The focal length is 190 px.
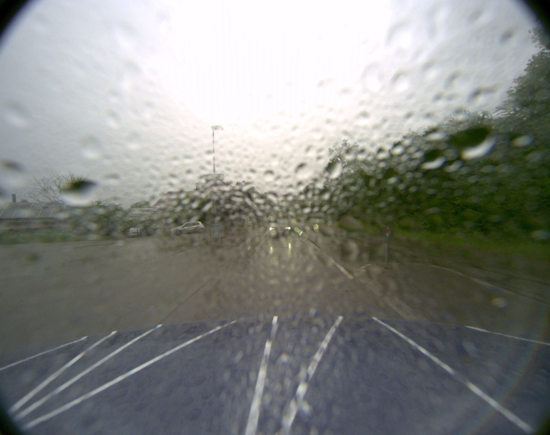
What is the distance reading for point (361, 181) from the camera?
819 inches

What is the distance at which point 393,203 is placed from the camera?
14.8m

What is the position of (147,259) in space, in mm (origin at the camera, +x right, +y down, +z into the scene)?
(-5359, 1658, 8048)

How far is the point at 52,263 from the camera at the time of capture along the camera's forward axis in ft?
24.6

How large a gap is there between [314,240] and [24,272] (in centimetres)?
1274

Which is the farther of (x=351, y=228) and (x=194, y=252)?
(x=351, y=228)

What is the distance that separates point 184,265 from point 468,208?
515 inches

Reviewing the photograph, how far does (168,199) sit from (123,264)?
2979 cm

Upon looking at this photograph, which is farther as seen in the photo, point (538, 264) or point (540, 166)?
point (540, 166)

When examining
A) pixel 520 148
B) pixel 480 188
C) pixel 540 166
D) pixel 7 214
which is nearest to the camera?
pixel 540 166

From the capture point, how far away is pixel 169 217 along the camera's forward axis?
26913 millimetres

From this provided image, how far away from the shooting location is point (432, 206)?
36.8 feet

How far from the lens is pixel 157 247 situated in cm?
1155

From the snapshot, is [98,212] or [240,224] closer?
[98,212]

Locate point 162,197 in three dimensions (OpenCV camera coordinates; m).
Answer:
(-20.23, -3.92, 34.36)

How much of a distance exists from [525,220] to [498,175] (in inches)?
102

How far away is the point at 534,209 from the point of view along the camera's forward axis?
6842 millimetres

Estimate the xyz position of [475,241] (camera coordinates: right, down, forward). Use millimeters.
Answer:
(8144, 873, 7889)

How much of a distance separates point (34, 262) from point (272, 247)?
9913 millimetres

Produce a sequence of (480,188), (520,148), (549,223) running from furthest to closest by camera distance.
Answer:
(520,148), (480,188), (549,223)

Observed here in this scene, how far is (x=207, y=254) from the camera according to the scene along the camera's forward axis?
8911 mm

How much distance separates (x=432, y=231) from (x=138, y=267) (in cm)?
1501

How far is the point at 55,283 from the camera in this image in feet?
17.2
